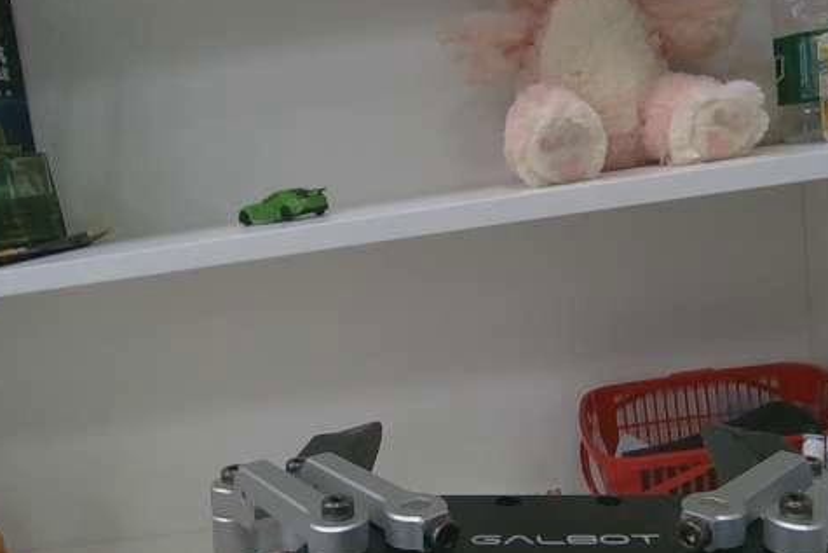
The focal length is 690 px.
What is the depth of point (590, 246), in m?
0.710
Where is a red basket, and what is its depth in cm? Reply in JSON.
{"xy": [715, 409], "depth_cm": 72.8}
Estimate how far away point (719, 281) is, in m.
0.714
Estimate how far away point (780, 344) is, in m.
0.726
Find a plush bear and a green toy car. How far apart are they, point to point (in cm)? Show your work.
Plush bear: pixel (602, 25), depth: about 55.5 cm
Green toy car: pixel (283, 208), depth: about 54.0 cm
Difference in the image plane: about 29.5 cm
Depth difference = 55.5 - 54.0 = 1.5 cm
Distance = sqrt(difference in the image plane^2 + depth difference^2) = sqrt(29.5^2 + 1.5^2) = 29.5 cm
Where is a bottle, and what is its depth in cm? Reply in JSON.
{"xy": [811, 25], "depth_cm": 52.5}
